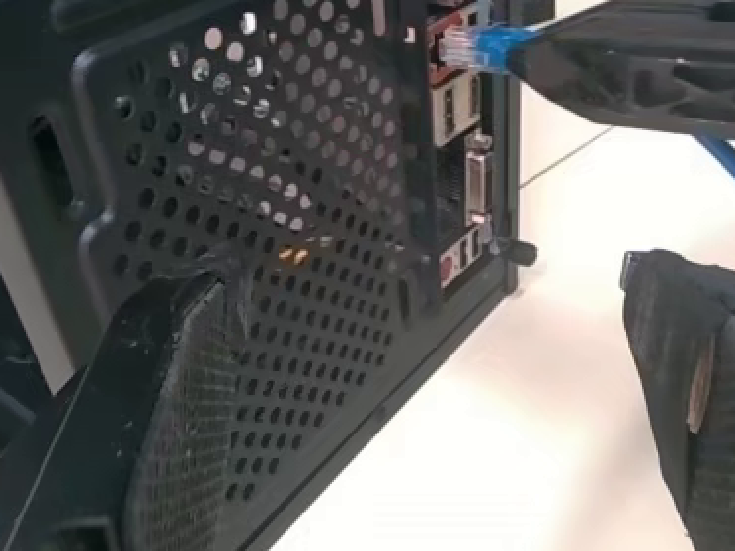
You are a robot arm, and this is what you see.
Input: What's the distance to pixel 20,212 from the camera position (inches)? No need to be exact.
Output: 6
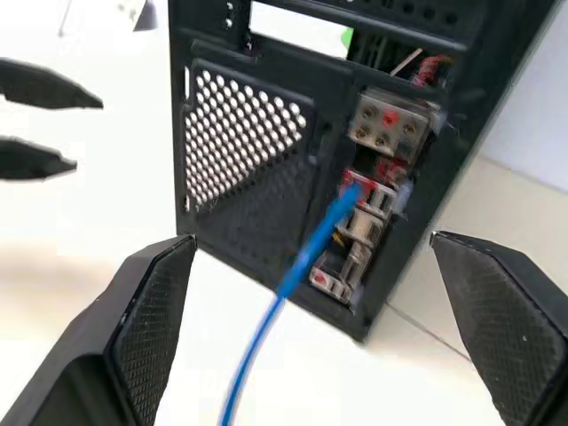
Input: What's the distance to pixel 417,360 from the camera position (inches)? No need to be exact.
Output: 10
